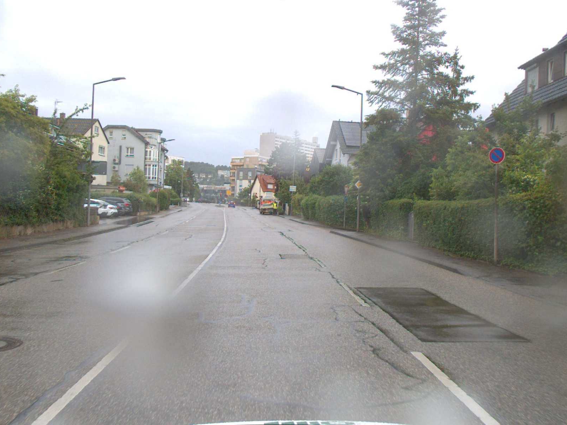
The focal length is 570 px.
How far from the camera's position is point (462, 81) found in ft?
115

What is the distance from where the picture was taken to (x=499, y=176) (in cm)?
1726

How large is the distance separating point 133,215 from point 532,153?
1789 inches

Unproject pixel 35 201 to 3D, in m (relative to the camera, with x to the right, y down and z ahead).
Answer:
(-11.01, -0.47, 25.31)

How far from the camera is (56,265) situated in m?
14.7

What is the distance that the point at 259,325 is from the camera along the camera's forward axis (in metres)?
7.64

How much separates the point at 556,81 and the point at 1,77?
21.9 m

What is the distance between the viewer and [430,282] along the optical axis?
40.0ft

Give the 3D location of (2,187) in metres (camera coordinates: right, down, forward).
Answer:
(-11.14, -0.94, 22.62)

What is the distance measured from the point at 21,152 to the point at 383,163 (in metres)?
18.5

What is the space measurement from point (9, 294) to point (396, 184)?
22.6 meters

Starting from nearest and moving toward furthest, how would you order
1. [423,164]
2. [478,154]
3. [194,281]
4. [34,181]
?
[194,281], [478,154], [34,181], [423,164]

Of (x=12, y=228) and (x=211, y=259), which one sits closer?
(x=211, y=259)

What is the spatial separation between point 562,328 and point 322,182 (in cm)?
4118

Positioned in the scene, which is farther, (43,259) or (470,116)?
(470,116)

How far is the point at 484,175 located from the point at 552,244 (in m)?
4.53

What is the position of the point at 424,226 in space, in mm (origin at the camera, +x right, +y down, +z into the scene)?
(5533, 533, 22483)

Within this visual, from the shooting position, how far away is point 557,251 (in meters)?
13.7

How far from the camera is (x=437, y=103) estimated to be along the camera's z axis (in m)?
32.0

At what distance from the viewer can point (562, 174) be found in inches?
535

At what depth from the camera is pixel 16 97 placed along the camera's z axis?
2211 cm

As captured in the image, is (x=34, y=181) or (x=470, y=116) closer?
(x=34, y=181)

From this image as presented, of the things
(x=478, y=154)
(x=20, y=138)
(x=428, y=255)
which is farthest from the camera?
(x=20, y=138)
